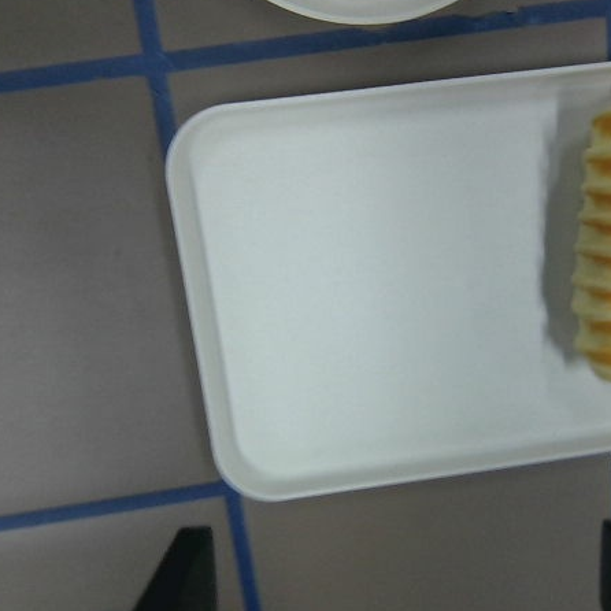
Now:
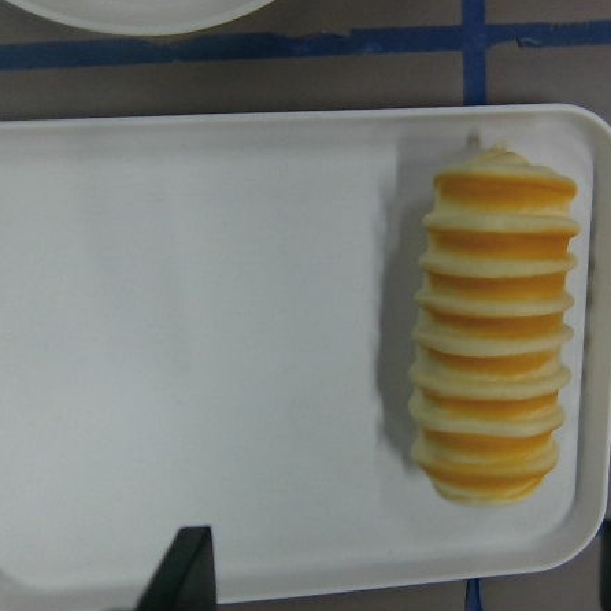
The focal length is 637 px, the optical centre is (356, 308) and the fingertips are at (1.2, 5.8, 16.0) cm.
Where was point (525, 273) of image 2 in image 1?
out of view
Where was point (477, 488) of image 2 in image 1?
out of view
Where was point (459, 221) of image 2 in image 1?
out of view
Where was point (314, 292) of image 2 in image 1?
[492, 220]
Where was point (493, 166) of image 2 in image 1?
out of view
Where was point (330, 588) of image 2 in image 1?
[507, 462]
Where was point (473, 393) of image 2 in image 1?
out of view
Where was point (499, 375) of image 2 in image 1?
out of view
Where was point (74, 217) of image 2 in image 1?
[308, 173]
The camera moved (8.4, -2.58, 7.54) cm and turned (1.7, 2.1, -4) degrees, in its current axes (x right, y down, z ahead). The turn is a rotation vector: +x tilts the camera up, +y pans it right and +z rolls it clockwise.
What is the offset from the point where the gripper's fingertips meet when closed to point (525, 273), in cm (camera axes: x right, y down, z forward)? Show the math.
Match in image 1: out of view, so can't triangulate
Estimated depth ≈ 24.3 cm
Right of the camera = (x − centre x) × depth ÷ focal length = (525 − 356) × 24.3 ÷ 637 = 6.4 cm
Down from the camera = (y − centre y) × depth ÷ focal length = (273 − 308) × 24.3 ÷ 637 = -1.3 cm
Offset = (right, down, depth) − fingertips = (6.4, -1.3, 24.3) − (1.2, 5.8, 16.0) = (5.2, -7.1, 8.3) cm
Between the fingers? no
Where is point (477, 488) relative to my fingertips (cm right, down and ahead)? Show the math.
Match in image 1: out of view, so can't triangulate
Estimated depth ≈ 26.9 cm
Right of the camera = (x − centre x) × depth ÷ focal length = (477 − 356) × 26.9 ÷ 637 = 5.1 cm
Down from the camera = (y − centre y) × depth ÷ focal length = (488 − 308) × 26.9 ÷ 637 = 7.6 cm
Offset = (right, down, depth) − fingertips = (5.1, 7.6, 26.9) − (1.2, 5.8, 16.0) = (3.9, 1.8, 10.9) cm
Between the fingers? no
